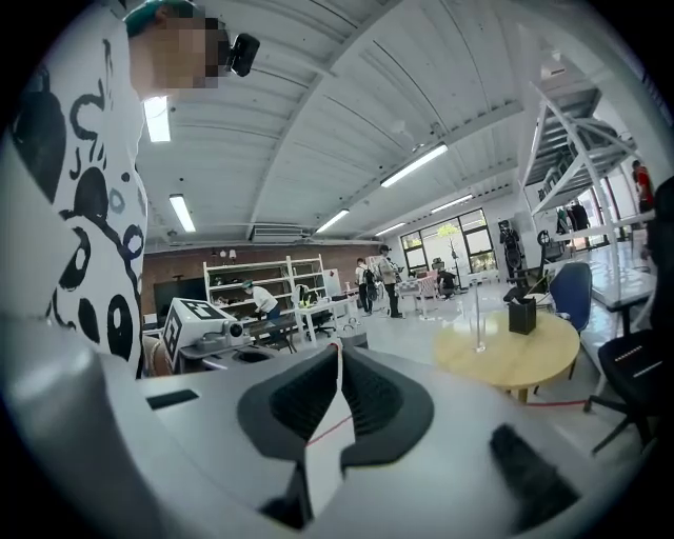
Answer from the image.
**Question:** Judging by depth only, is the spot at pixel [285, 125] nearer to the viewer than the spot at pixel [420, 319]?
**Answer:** Yes

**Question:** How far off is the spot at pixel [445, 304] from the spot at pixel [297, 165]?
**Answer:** 4.44 metres

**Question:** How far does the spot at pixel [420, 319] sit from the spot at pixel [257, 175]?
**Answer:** 4.11 metres

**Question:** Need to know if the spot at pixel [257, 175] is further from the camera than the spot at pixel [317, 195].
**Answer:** No

